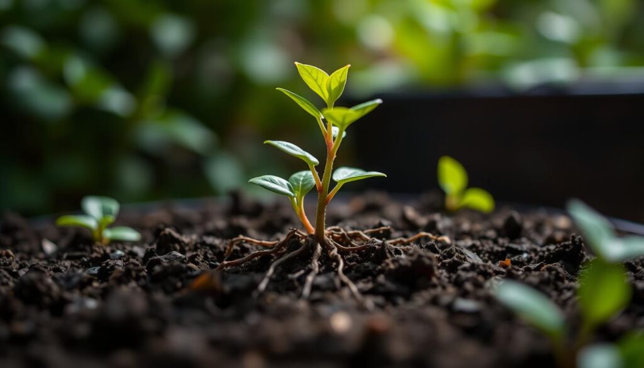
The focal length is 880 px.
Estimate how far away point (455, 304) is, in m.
0.33
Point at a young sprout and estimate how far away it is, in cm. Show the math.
Position in the image: (332, 142)
Endpoints: (306, 230), (336, 70)
Apparent span = sqrt((336 - 306)^2 + (230 - 70)^2) = 163 px
Real span ≈ 6.8 cm
Depth = focal length * real span / apparent span = 880 * 6.8 / 163 = 36.7 cm
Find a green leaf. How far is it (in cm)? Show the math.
Position in the image: (532, 307)
Endpoints: (499, 284), (564, 331)
Apparent span = sqrt((564 - 499)^2 + (331 - 284)^2) = 80 px
Real span ≈ 2.6 cm
Depth = focal length * real span / apparent span = 880 * 2.6 / 80 = 28.6 cm
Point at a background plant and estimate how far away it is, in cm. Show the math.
Position in the image: (100, 220)
Endpoints: (61, 216), (140, 235)
Apparent span = sqrt((140 - 61)^2 + (235 - 216)^2) = 81 px
Real span ≈ 4.0 cm
Depth = focal length * real span / apparent span = 880 * 4.0 / 81 = 43.5 cm
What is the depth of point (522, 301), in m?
0.28
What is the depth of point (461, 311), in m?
0.32
